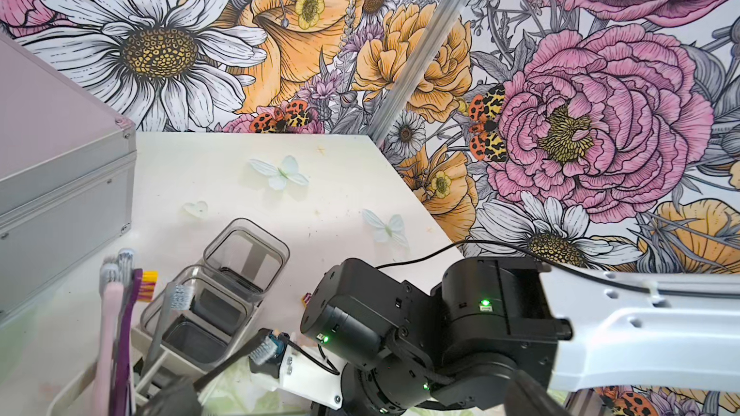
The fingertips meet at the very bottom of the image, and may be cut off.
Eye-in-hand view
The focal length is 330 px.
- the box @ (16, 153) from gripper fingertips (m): 0.325
